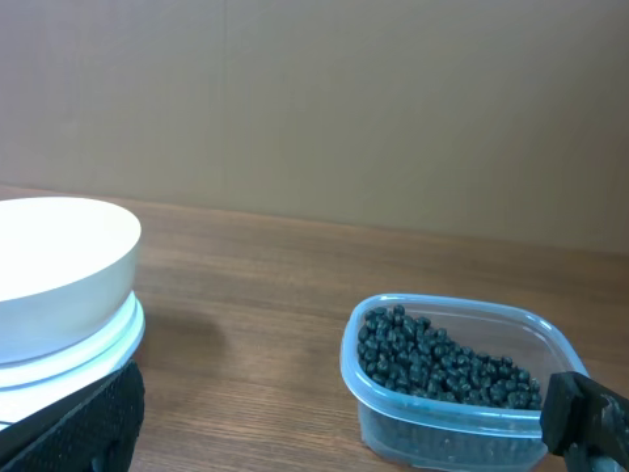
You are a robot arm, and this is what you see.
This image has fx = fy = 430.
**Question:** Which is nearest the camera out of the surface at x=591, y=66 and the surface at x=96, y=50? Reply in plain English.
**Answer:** Weighing the surface at x=591, y=66 against the surface at x=96, y=50 for camera distance, the nearer is the surface at x=591, y=66.

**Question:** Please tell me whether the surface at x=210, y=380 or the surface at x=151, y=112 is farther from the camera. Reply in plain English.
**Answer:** Between the surface at x=151, y=112 and the surface at x=210, y=380, the one that lies farther from the camera is the surface at x=151, y=112.

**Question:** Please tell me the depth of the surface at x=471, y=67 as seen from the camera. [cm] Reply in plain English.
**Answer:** The estimated depth of the surface at x=471, y=67 from the camera is 52.6 cm.

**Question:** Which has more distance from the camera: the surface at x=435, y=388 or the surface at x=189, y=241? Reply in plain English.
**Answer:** Of the surface at x=189, y=241 and the surface at x=435, y=388, the one farther from the camera is the surface at x=189, y=241.

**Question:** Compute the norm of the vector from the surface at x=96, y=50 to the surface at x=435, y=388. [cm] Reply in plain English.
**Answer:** The distance of the surface at x=96, y=50 from the surface at x=435, y=388 is about 60.1 cm.

